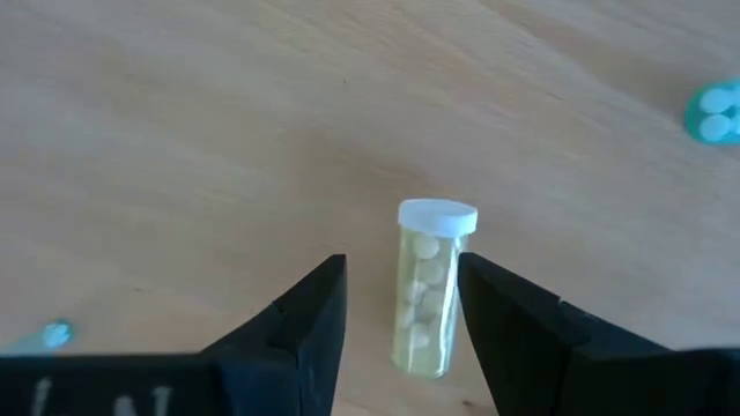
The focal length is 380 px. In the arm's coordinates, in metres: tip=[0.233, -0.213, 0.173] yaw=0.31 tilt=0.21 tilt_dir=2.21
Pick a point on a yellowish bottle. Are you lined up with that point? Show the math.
Yellowish bottle: at (437, 221)
Going straight down, the gripper lands at: (404, 245)
Gap right in the picture ≈ 0.010 m
Gap up in the picture ≈ 0.012 m
Picture right, in the arm's axes = (cos(yaw), sin(yaw)) = (cos(0.31), sin(0.31)) = (0.952, 0.305)
Picture up, in the arm's axes = (-sin(yaw), cos(yaw)) = (-0.305, 0.952)
Move = gap right × picture right + gap up × picture up = 0.010 × (0.952, 0.305) + 0.012 × (-0.305, 0.952) = (0.006, 0.014) m
New position = tip + move = (0.233, -0.213) + (0.006, 0.014) = (0.239, -0.199) m
Distance to move = √(0.006² + 0.014²) = 0.015 m
Lined up (within 0.02 m)? 0.015 < 0.02, so yes
